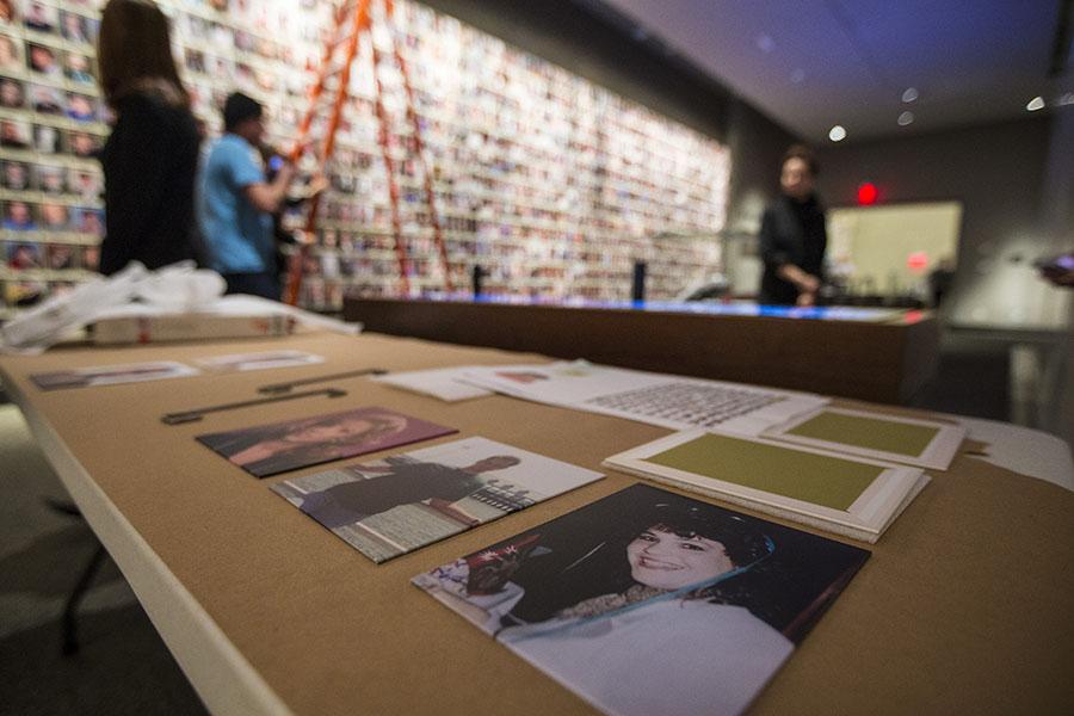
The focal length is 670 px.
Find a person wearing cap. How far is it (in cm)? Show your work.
Location: (241, 202)
Edges: (236, 92), (246, 292)
Span in pixels = sqrt((246 - 236)^2 + (292 - 92)^2) = 200 px
Real span ≈ 90.7 cm
Depth = focal length * real span / span in pixels = 670 * 90.7 / 200 = 303.8 cm
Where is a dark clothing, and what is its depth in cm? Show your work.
Location: (150, 185)
Edges: (146, 264), (155, 94)
Span in pixels = sqrt((155 - 146)^2 + (264 - 94)^2) = 170 px
Real span ≈ 56.5 cm
Depth = focal length * real span / span in pixels = 670 * 56.5 / 170 = 222.7 cm
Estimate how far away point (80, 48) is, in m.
3.482
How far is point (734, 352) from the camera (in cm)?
165.9
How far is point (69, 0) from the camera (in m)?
3.426
